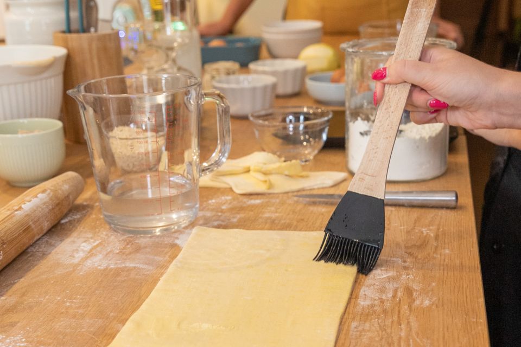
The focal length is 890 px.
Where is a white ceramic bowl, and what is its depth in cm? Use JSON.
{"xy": [246, 92], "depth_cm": 129.4}
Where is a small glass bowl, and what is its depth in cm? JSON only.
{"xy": [291, 131], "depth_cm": 112.1}
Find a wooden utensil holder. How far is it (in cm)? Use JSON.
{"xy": [86, 69], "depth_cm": 117.7}
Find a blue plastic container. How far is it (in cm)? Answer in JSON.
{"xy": [232, 49], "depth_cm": 167.2}
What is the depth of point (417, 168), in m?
1.046
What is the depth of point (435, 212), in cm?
96.8
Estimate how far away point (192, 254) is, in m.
0.894
